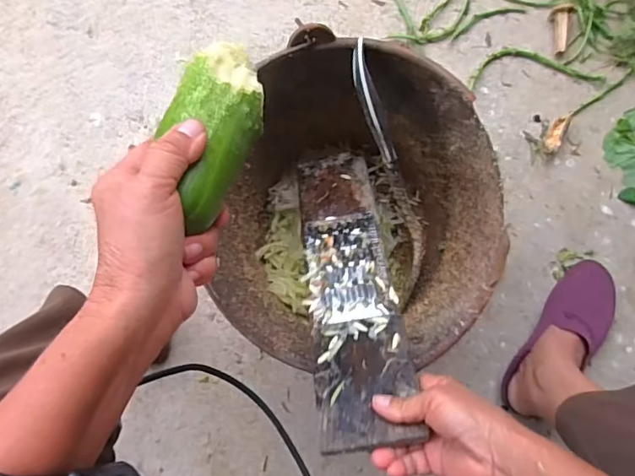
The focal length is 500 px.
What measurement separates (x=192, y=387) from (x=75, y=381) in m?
0.480

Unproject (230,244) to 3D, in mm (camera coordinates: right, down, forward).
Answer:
(-99, 7, 572)

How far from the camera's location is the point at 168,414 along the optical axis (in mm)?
696

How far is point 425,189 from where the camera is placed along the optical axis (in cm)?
67.7

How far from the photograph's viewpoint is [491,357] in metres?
0.690

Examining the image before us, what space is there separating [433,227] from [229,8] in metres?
0.443

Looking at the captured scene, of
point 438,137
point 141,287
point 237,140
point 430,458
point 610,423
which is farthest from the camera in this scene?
point 438,137

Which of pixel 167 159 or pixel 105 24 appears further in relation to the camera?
pixel 105 24

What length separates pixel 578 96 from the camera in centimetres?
71.6

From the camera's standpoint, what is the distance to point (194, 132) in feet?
0.932

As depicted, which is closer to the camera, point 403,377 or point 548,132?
point 403,377

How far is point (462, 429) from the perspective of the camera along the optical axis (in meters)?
0.341

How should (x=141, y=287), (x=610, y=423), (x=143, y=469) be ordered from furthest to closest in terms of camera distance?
(x=143, y=469), (x=610, y=423), (x=141, y=287)

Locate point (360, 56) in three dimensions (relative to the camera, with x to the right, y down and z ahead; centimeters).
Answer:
(4.2, -17.9, 49.3)

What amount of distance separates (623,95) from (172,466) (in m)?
0.821

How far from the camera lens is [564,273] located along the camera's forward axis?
69.3 cm

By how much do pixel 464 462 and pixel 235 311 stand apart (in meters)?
0.247

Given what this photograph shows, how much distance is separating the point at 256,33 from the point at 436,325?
49.6 centimetres

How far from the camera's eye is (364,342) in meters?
0.439

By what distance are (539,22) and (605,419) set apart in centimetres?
55.2

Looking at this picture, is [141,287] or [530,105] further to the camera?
[530,105]

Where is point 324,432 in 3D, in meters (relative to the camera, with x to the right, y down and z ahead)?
(0.006, 0.153, 0.392)

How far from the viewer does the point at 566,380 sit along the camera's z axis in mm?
574
